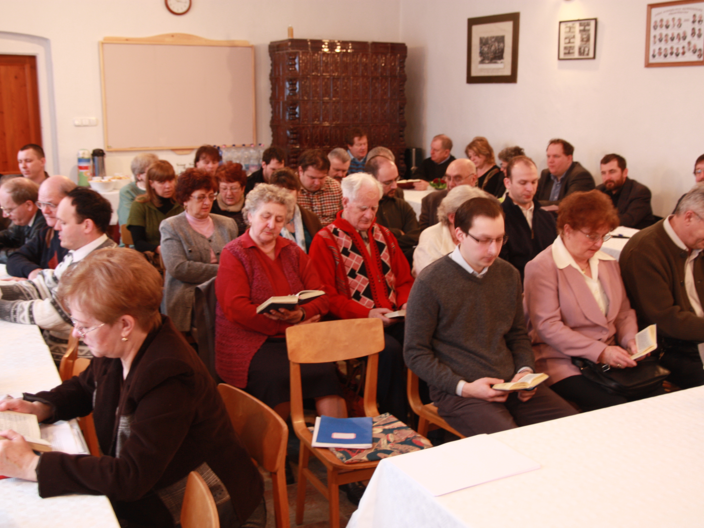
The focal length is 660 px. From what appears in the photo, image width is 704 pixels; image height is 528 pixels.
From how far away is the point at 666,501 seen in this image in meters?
1.61

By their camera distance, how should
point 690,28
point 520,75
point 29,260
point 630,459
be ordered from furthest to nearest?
point 520,75, point 690,28, point 29,260, point 630,459

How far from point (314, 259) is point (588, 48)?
16.1 feet

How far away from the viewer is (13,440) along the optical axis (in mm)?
1740

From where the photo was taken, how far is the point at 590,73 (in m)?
6.98

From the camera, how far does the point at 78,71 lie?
815cm

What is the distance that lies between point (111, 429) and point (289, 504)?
1.26 metres

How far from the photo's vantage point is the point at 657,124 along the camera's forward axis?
20.8 feet

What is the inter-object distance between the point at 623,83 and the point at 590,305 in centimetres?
461

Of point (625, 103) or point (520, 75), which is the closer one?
point (625, 103)

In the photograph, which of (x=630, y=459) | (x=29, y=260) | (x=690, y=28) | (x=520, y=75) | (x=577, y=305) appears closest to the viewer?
(x=630, y=459)

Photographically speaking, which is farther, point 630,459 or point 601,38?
point 601,38

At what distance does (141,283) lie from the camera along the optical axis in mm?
1816

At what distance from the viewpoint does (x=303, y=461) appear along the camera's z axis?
8.92 ft

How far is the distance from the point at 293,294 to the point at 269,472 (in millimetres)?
1083

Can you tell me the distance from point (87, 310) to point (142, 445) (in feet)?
1.27

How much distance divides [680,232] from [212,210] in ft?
10.2

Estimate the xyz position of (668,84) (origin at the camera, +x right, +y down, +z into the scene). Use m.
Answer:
(3.00, -1.70, 6.21)

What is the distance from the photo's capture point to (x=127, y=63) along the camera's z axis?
327 inches

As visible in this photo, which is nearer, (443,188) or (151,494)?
(151,494)

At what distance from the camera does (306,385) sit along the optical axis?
298 cm

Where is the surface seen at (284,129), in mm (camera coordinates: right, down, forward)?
(-896, -1788, 8826)

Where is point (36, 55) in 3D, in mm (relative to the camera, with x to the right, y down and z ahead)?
(-3805, -2516, 8067)
